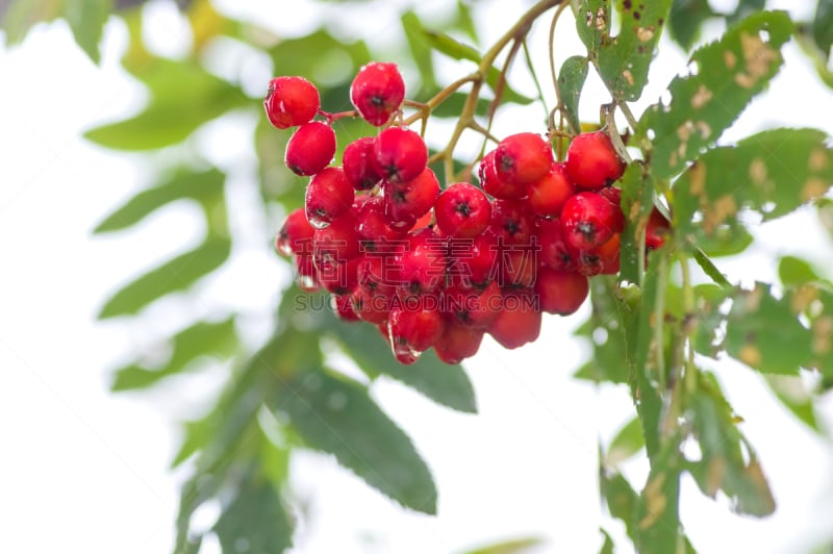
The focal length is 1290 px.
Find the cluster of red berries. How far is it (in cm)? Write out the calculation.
Position in the image: (449, 228)
Endpoints: (286, 162), (655, 247)
Span in pixels = √((655 − 286)² + (247 − 162)²) = 379 px
True span ≈ 5.8 cm
Depth = focal length × true span / span in pixels = 1290 × 5.8 / 379 = 19.7 cm
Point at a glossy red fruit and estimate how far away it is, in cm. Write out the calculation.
Position in the image: (423, 263)
Endpoints: (407, 297), (433, 231)
Span in pixels = √((433 − 407)² + (297 − 231)²) = 71 px
True span ≈ 1.1 cm
Depth = focal length × true span / span in pixels = 1290 × 1.1 / 71 = 20.0 cm
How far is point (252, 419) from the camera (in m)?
0.25
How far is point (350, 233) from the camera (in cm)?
20.3
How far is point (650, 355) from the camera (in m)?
0.18
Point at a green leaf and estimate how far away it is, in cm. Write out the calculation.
Position in the image: (713, 91)
Endpoints: (651, 164), (784, 14)
Span in pixels = √((784 − 651)² + (164 − 14)²) = 200 px
True span ≈ 2.8 cm
Depth = focal length × true span / span in pixels = 1290 × 2.8 / 200 = 18.1 cm
